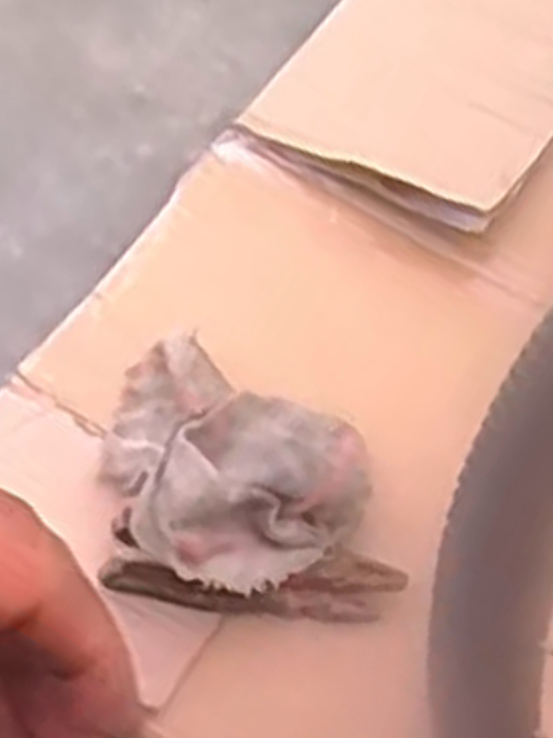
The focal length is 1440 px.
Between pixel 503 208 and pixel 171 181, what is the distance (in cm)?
23.4

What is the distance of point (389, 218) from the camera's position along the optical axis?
100.4cm

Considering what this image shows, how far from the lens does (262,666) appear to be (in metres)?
0.842

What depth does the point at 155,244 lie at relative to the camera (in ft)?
3.203

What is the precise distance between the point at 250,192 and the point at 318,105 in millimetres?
89

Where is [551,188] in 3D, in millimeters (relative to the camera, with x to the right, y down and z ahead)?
(191, -124, 1006)

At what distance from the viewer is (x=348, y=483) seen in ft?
2.694

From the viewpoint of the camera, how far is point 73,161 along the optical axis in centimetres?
104.0

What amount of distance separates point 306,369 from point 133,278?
0.137 m

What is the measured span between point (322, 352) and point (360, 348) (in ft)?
0.089

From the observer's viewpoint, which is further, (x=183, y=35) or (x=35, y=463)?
(x=183, y=35)

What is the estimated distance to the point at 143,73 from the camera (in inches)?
42.50

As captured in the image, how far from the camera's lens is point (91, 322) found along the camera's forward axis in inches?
37.18

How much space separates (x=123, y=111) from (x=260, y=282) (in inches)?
6.90

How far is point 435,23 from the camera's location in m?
1.058

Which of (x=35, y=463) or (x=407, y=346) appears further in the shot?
(x=407, y=346)

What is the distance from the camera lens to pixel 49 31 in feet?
3.614

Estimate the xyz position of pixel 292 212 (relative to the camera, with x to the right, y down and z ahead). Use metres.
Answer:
(0.011, -0.105, 0.990)

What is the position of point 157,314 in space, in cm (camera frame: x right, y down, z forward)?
(-7.8, -3.5, 96.2)

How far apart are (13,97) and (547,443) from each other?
625 mm

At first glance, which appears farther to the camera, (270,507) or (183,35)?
(183,35)
